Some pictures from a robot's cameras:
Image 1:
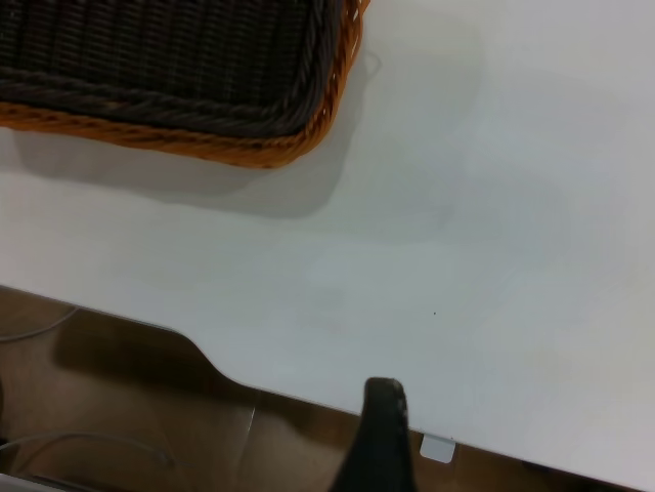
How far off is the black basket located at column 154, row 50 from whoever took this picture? 0.468 m.
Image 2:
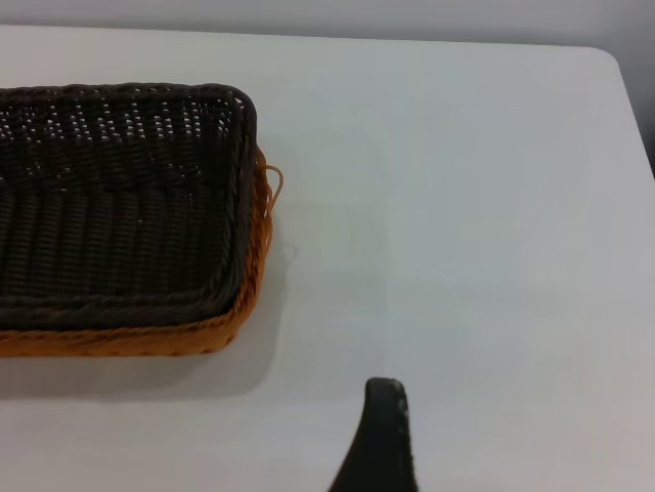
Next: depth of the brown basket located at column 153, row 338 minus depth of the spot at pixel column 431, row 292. -0.107 m.
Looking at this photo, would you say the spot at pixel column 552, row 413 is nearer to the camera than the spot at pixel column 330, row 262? Yes.
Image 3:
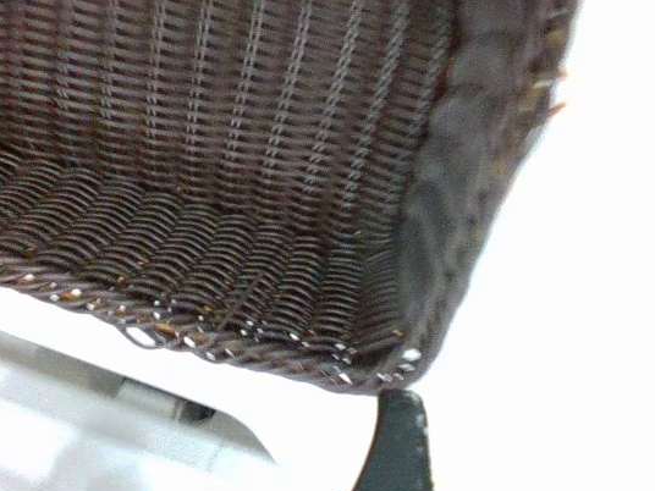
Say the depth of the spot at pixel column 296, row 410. 0.461 m.
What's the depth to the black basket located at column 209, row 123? 0.399 m.
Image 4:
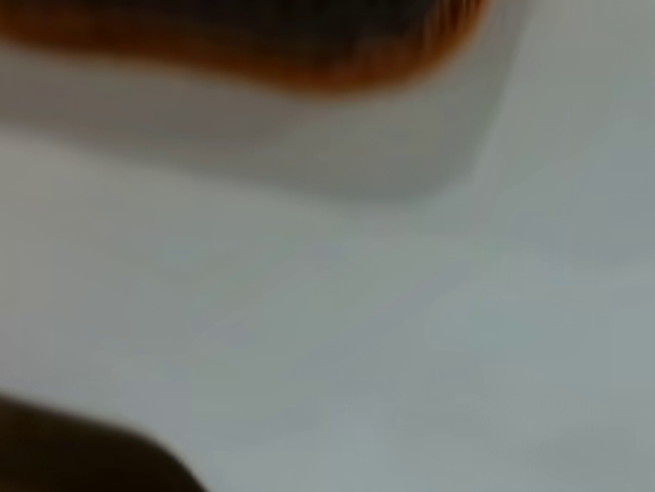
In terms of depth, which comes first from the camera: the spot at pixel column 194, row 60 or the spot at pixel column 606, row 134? The spot at pixel column 194, row 60.
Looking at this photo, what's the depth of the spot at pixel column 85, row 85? 0.468 m.
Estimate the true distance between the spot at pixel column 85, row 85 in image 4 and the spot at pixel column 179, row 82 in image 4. 0.032 m.
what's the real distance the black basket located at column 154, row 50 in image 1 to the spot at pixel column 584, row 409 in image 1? 0.395 m.
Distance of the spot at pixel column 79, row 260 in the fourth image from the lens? 0.455 m.
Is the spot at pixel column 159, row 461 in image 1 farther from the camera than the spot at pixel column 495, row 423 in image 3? Yes.
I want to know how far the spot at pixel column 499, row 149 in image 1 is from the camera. 0.454 m.
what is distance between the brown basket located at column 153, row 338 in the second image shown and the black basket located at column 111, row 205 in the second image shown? 0.191 m.
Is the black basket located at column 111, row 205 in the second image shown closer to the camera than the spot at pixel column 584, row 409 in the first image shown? No.
